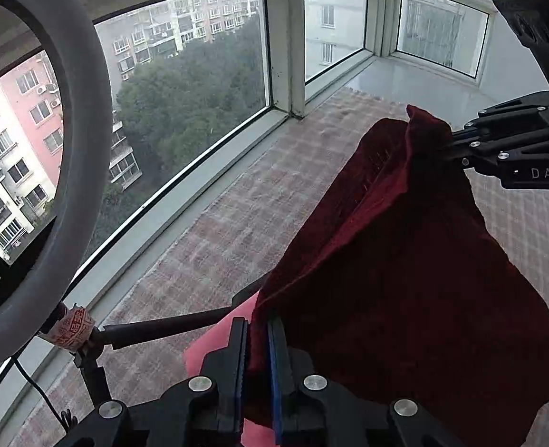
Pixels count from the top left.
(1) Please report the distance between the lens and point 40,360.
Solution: 253 millimeters.
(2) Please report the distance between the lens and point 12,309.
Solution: 107 millimeters.
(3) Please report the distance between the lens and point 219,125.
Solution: 509 millimeters.
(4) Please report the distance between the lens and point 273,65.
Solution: 545 millimeters.
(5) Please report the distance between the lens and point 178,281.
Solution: 356 millimeters.
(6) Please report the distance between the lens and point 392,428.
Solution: 54 millimeters.
